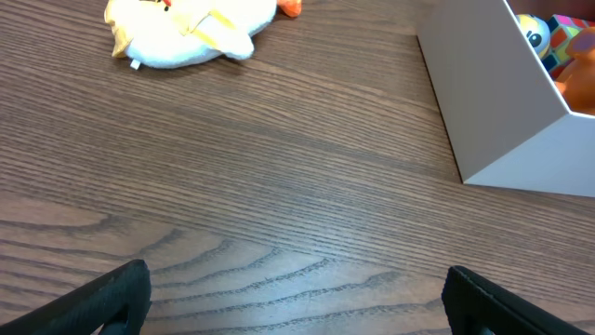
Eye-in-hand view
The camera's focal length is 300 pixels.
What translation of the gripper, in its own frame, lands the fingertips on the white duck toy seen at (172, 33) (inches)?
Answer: left by 3.5 inches, up by 2.6 inches, forward by 6.4 inches
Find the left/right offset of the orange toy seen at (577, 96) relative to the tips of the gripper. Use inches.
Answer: right by 9.1 inches
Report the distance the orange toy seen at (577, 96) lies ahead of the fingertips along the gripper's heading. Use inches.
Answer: approx. 7.0 inches
